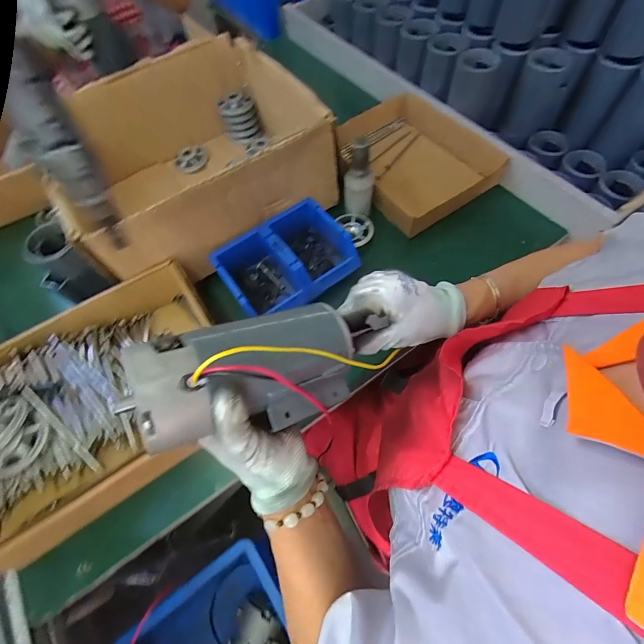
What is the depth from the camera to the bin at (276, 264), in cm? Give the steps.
Edge pixels: (230, 293), (344, 228)
True size parallel to the image plane: about 23.0 cm
Size in pixels = sqrt((344 - 230)^2 + (293 - 228)^2) = 131 px
Focal length: about 330 px
Distance = focal length * true size / size in pixels = 330 * 23.0 / 131 = 57.9 cm
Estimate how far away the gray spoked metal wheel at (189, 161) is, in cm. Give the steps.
Edge pixels: (174, 159), (209, 159)
True size parallel to the image plane: about 7.7 cm
Size in pixels = 209 - 174 = 35 px
Distance = focal length * true size / size in pixels = 330 * 7.7 / 35 = 72.6 cm
